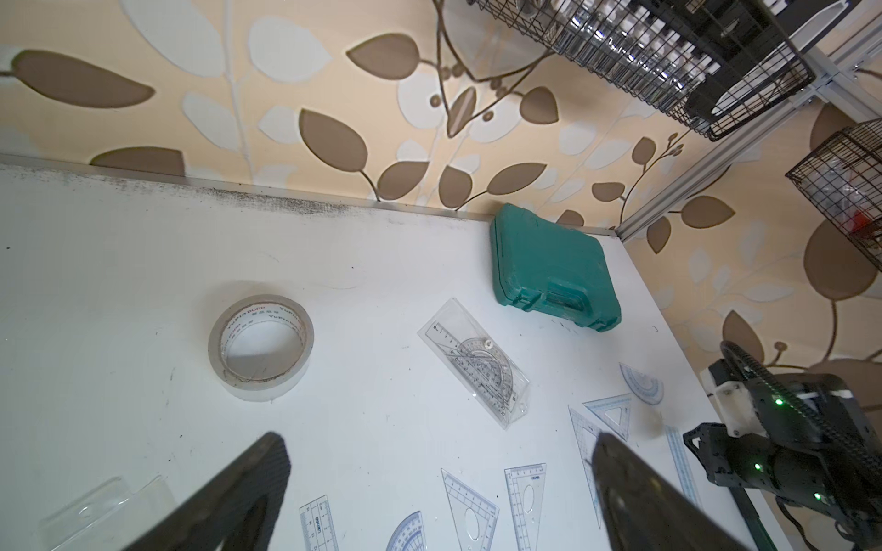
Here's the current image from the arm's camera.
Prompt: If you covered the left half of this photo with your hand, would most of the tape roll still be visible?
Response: No

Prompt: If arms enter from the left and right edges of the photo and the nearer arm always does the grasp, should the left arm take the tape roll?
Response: Yes

